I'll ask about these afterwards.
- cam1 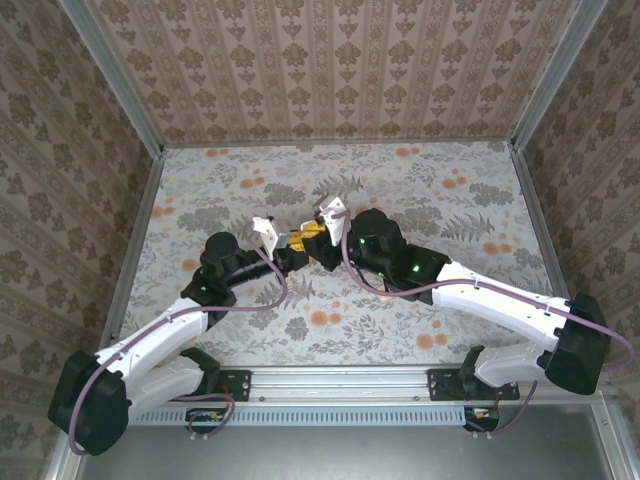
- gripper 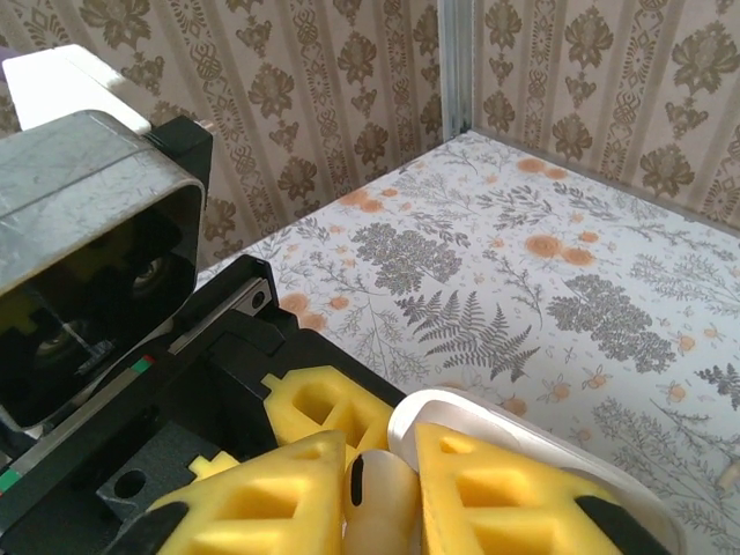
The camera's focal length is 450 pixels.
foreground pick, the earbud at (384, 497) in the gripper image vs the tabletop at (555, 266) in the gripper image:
the earbud
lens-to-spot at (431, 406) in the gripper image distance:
10cm
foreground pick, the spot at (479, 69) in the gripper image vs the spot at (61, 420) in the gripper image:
the spot at (61, 420) in the gripper image
